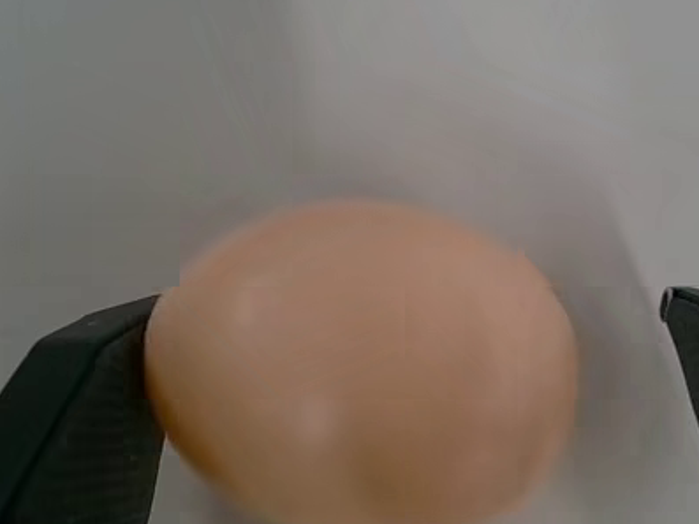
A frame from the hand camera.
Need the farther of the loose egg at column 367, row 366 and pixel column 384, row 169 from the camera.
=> pixel column 384, row 169
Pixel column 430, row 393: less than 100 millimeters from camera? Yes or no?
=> Yes
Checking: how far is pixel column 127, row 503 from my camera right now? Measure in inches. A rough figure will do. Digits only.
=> 3
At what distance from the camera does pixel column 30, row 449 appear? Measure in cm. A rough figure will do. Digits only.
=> 6
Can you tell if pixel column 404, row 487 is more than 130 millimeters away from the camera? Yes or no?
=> No
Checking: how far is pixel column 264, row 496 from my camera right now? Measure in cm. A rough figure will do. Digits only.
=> 8
